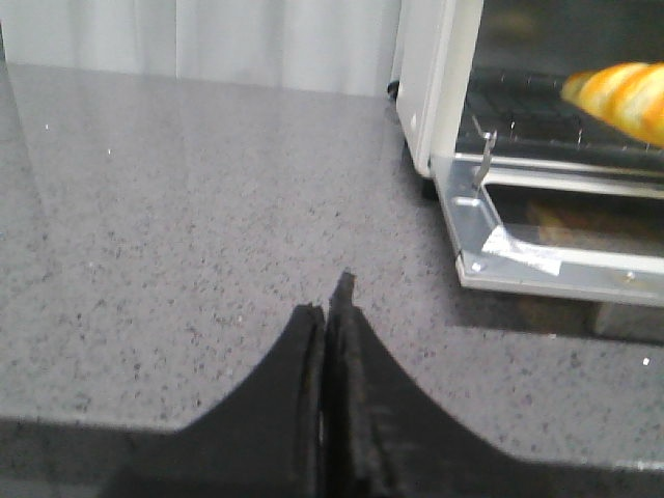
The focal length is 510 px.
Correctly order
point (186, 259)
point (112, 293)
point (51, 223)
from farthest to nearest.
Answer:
1. point (51, 223)
2. point (186, 259)
3. point (112, 293)

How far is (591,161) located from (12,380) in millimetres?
398

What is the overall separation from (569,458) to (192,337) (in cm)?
16.8

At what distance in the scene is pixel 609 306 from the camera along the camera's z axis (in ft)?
0.845

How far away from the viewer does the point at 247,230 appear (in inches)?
13.46

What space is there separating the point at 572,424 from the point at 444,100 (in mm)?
238

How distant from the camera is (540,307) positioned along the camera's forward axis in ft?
0.945

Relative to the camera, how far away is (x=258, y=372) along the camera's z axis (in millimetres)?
86

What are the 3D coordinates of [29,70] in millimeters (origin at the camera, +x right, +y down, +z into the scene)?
(-430, -221, 726)

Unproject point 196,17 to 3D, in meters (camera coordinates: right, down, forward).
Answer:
(-0.190, -0.292, 0.716)

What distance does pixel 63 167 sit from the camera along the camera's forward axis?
41.6 centimetres

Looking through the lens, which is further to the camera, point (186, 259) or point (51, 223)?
point (51, 223)

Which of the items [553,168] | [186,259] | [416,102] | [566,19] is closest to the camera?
[186,259]

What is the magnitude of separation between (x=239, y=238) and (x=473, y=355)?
16.4cm

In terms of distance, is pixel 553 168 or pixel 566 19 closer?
pixel 553 168

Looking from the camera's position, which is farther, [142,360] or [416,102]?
[416,102]

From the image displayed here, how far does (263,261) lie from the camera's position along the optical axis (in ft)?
1.011

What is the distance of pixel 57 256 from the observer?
0.974 feet

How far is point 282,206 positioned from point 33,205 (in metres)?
0.170

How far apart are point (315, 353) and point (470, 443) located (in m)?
0.041

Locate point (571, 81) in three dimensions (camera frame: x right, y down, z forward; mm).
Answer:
(184, -112, 397)

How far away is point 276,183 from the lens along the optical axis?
423 mm

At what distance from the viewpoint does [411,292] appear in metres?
0.291
